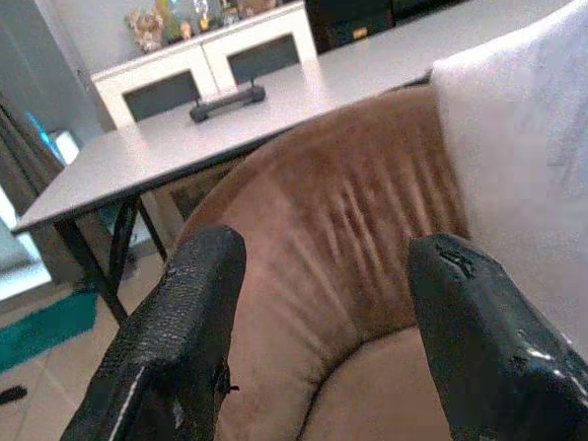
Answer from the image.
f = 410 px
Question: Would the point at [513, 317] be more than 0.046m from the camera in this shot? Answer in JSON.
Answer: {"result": true}

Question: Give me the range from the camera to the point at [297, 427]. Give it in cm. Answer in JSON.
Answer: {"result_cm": 59.3}

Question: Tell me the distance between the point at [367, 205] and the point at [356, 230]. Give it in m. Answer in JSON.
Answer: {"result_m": 0.045}

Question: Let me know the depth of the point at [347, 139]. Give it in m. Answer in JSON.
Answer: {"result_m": 0.680}

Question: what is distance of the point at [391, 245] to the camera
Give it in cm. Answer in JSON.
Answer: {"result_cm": 67.0}

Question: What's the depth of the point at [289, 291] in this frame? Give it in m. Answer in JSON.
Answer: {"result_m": 0.624}

